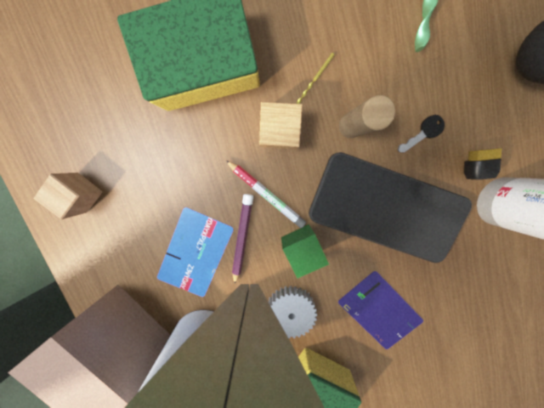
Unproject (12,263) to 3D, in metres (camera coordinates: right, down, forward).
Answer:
(-0.491, 0.112, 0.412)

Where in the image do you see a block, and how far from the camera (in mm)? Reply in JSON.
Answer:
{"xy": [303, 251], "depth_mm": 194}

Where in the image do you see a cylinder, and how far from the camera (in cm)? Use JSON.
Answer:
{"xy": [368, 117], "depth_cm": 15.1}

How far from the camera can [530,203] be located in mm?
173

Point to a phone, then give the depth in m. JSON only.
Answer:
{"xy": [388, 207], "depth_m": 0.211}

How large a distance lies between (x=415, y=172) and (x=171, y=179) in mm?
239

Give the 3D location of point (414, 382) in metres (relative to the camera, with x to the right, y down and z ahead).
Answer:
(0.169, 0.213, 0.259)

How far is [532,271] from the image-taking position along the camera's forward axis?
23.2cm

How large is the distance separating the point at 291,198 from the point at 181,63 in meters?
0.142

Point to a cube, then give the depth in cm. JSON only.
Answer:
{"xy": [280, 125], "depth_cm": 17.3}

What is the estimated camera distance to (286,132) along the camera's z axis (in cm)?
17.4

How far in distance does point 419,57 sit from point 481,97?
0.228 ft

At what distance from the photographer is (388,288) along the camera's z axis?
23.5 cm

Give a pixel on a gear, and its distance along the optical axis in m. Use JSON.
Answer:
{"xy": [293, 310], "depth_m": 0.224}

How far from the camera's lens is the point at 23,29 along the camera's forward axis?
189 mm

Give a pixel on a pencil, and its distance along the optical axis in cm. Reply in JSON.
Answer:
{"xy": [267, 195], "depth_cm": 20.8}

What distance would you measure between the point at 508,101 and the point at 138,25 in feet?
1.042

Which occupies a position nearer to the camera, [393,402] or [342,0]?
[342,0]

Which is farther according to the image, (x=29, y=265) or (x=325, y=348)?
(x=29, y=265)

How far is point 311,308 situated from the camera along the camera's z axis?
22.4 centimetres

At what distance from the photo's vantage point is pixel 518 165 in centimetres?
21.1

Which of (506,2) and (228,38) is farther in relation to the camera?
(506,2)

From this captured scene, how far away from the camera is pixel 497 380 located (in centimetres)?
25.8
